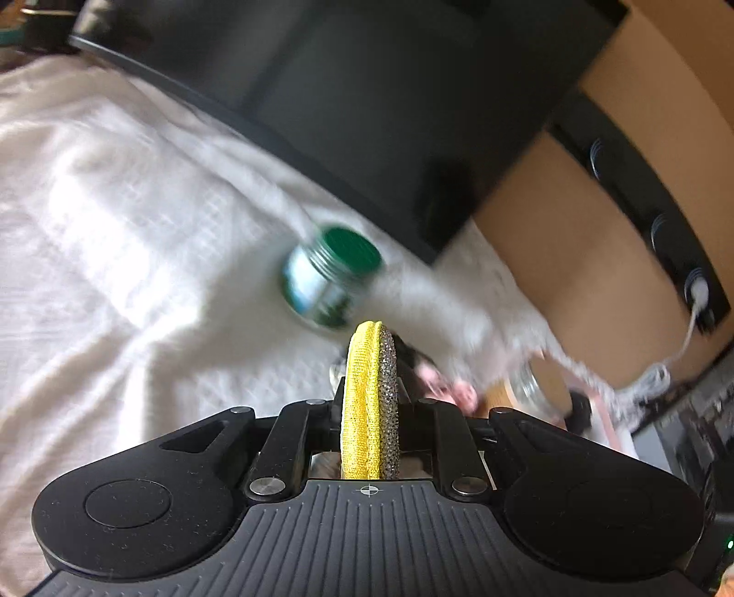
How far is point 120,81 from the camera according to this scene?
0.941 ft

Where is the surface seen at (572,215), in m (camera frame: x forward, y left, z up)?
(0.425, -0.297, 0.130)

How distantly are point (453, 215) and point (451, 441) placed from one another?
0.294m

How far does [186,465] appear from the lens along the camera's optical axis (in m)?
0.061

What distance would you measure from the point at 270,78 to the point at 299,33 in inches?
2.44

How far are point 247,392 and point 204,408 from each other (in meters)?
0.037

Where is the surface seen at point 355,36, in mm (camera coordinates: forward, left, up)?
(275, 13, 278)

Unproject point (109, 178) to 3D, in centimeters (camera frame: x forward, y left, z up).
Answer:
(22.9, 23.5, 11.5)

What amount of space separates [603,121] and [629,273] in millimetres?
242

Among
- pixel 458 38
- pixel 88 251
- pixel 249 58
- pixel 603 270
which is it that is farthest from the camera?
pixel 603 270

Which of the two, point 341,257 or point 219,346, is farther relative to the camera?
point 341,257

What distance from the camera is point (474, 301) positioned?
43.7cm

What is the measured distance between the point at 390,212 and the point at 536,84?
0.211m

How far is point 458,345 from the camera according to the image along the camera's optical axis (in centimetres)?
41.9

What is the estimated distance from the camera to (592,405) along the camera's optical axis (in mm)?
491

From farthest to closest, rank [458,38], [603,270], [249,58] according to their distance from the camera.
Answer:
[603,270]
[249,58]
[458,38]

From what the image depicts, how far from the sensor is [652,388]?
458mm

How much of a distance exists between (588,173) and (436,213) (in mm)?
266

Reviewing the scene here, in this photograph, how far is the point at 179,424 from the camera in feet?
0.611

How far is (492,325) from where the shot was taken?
1.467ft

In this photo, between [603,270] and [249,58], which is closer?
[249,58]

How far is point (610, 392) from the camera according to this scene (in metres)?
0.477

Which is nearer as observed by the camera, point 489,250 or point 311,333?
point 311,333
